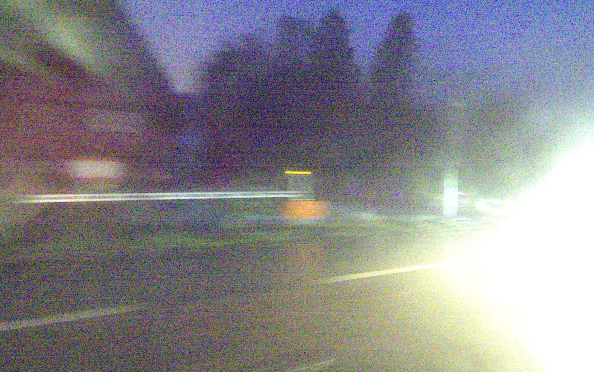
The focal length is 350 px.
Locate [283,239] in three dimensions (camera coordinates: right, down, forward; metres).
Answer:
(-0.37, 1.54, 10.51)

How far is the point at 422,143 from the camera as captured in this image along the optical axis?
23843 millimetres

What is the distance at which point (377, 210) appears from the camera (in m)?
16.8

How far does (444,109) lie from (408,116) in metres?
11.4

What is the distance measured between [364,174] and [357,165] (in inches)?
30.0

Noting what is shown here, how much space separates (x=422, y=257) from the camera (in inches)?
279

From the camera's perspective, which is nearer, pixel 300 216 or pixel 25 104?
pixel 300 216

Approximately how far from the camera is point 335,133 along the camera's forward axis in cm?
1980

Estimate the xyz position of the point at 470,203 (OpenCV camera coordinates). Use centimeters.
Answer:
(1025, 97, 2024)

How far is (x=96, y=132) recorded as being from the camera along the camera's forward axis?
58.7 feet

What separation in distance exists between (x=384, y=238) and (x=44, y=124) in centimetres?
1627

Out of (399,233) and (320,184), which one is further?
(320,184)

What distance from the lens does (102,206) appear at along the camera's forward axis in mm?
14176

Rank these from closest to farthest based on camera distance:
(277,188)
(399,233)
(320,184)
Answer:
1. (277,188)
2. (399,233)
3. (320,184)

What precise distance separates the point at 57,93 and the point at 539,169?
32.4 meters

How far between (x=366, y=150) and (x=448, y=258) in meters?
11.9

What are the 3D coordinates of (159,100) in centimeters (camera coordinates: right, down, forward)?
(-901, -541, 2391)

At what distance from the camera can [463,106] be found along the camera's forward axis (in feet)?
48.5

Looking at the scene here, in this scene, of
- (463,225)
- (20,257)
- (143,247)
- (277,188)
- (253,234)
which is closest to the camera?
(20,257)

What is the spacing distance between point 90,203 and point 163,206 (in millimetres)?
6335

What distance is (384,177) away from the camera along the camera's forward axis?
18.3 meters

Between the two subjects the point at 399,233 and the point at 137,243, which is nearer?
the point at 137,243

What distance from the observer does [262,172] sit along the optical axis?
10740 mm
